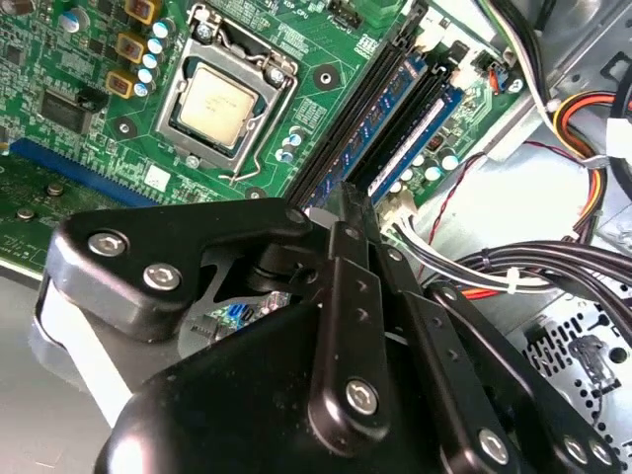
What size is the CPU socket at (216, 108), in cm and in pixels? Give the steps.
Real size ≈ 6.5 cm
Endpoints: (196, 156), (250, 33)
Size in the image = sqrt((250 - 196)^2 + (156 - 33)^2) = 134 px
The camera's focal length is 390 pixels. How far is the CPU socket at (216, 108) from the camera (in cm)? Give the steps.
Depth = focal length * real size / size in the image = 390 * 6.5 / 134 = 18.9 cm
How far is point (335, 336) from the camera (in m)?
0.076
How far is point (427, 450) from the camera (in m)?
0.069
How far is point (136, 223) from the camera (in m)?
0.086
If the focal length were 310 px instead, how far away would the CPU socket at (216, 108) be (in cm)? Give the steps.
Depth = focal length * real size / size in the image = 310 * 6.5 / 134 = 15.0 cm
